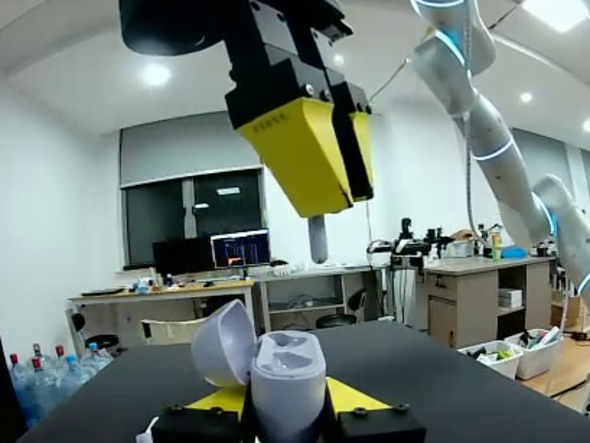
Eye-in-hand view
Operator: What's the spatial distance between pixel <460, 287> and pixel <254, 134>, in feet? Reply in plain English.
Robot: They're about 6.0 ft apart.
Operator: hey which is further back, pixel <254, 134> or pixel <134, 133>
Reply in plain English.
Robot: Pixel <134, 133> sits farther back.
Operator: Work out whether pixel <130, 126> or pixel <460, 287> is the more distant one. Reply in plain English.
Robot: Pixel <130, 126>, I'd say.
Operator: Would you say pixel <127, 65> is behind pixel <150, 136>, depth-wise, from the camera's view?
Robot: No.
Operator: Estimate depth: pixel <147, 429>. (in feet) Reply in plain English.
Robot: Close to 0.9 ft.
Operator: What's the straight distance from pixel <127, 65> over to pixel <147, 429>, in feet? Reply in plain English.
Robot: Somewhere around 7.9 ft.
